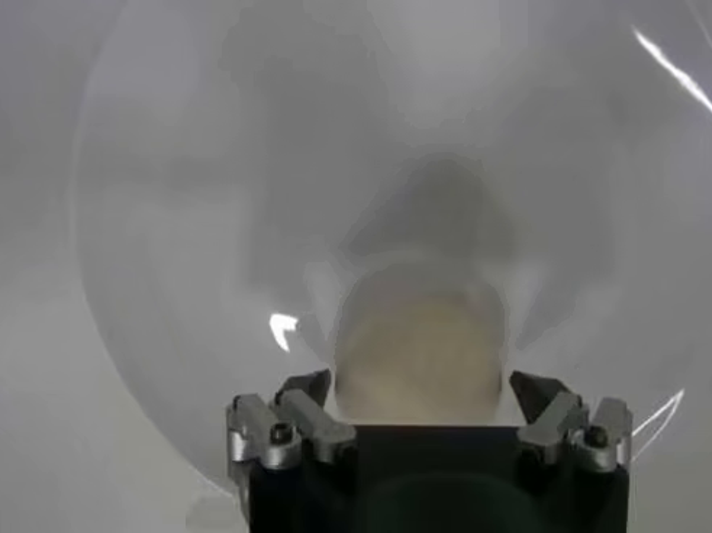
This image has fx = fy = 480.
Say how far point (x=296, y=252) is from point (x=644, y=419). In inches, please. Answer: 8.3 in
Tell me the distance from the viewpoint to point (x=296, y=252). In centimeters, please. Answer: 24.2 cm
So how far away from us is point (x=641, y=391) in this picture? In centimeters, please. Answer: 24.6 cm
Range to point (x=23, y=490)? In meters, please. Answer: 0.254 m
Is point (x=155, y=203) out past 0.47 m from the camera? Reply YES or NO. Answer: NO
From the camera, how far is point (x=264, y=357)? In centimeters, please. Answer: 24.7 cm
